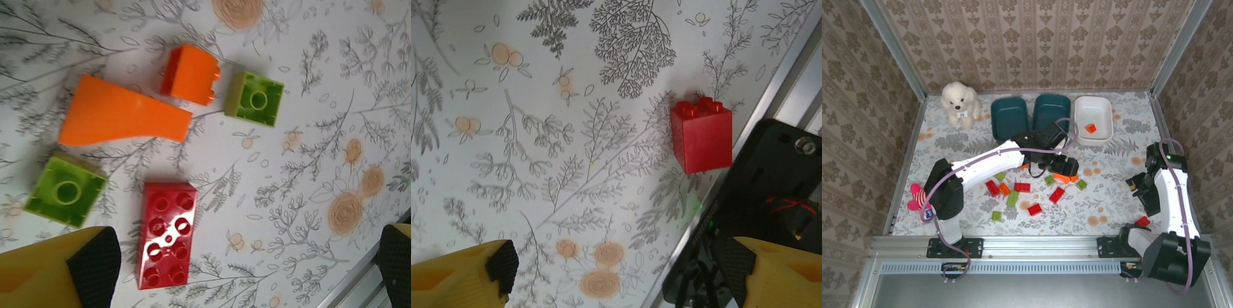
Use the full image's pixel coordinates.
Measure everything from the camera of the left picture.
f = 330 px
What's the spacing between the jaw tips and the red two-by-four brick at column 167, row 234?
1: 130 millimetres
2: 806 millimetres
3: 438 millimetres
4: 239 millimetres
1
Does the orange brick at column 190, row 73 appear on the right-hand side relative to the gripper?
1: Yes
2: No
2
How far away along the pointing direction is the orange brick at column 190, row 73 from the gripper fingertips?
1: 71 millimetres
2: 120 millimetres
2
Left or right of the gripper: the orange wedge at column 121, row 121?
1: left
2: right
1
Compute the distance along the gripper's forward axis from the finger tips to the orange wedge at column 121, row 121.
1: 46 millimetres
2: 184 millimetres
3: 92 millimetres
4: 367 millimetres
3
